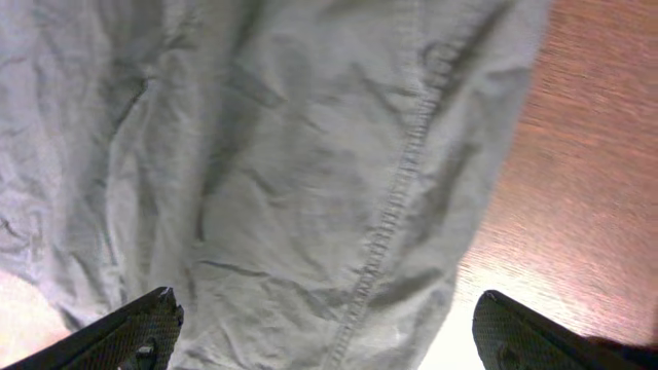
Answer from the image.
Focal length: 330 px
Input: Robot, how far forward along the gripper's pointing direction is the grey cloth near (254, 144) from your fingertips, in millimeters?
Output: 188
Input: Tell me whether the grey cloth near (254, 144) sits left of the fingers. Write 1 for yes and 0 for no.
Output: 1
